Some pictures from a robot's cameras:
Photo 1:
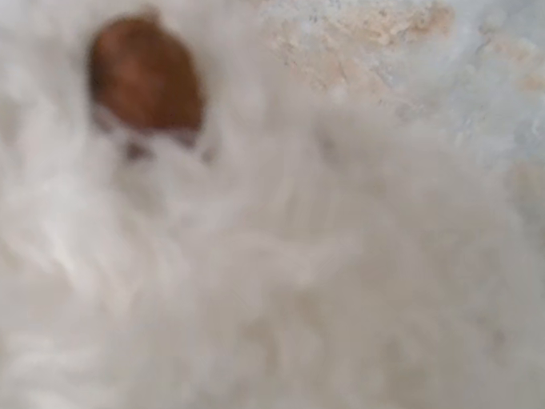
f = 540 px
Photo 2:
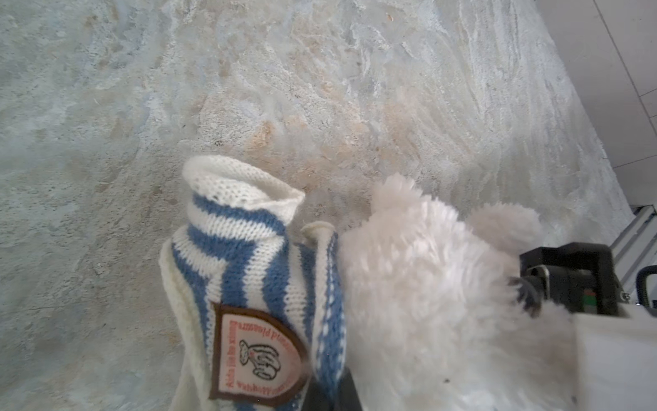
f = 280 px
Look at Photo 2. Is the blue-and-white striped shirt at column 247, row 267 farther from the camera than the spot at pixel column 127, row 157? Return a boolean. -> false
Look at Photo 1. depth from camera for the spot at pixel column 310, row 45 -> 186 mm
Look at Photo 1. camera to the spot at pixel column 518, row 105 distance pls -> 175 mm
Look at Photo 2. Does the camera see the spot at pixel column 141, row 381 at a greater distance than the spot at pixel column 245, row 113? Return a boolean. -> false
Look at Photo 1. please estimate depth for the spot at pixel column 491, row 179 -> 165 mm
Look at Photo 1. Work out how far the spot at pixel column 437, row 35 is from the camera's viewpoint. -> 187 mm
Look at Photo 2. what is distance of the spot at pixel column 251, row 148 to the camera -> 250 mm
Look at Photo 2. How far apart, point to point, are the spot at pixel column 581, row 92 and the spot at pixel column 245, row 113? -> 631 mm
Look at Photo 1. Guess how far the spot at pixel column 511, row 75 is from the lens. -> 180 mm
